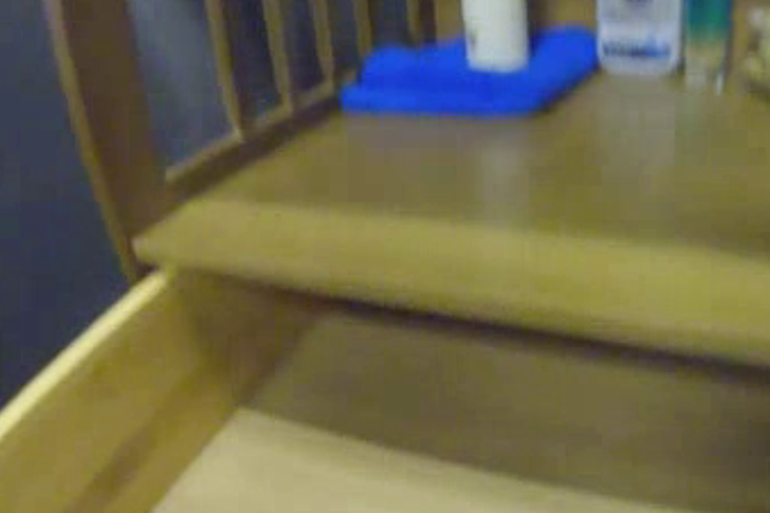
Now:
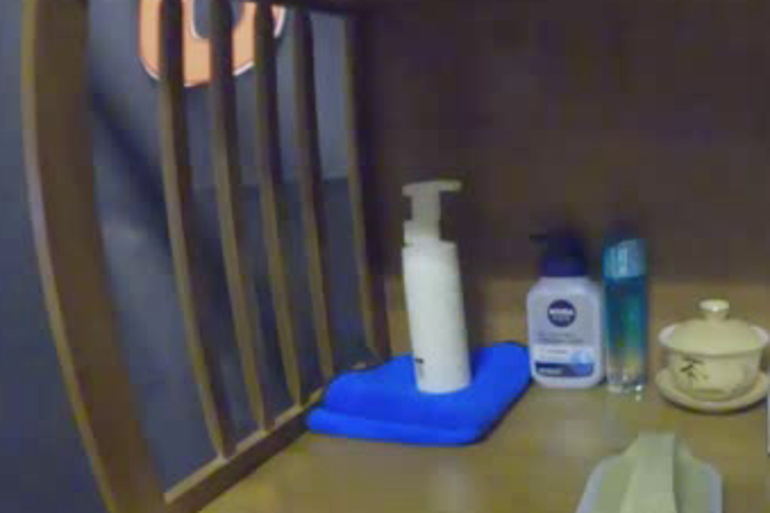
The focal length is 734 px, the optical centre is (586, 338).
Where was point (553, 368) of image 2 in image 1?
[623, 51]
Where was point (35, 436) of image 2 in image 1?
[49, 201]
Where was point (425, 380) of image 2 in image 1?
[478, 54]
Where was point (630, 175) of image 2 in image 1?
out of view
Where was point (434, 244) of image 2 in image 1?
out of view
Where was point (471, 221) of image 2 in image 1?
out of view
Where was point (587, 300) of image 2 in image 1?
out of view
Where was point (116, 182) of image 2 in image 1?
out of view
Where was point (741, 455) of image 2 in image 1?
out of view
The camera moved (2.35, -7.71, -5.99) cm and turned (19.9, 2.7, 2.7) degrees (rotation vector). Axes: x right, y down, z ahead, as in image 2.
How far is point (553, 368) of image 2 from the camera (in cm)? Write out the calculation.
In image 1: (623, 51)
Lens distortion: too large to triangulate
Depth by eye ≈ 59.2 cm
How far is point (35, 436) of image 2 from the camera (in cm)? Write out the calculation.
In image 1: (49, 201)
Lens distortion: too large to triangulate
Depth by eye ≈ 89.0 cm
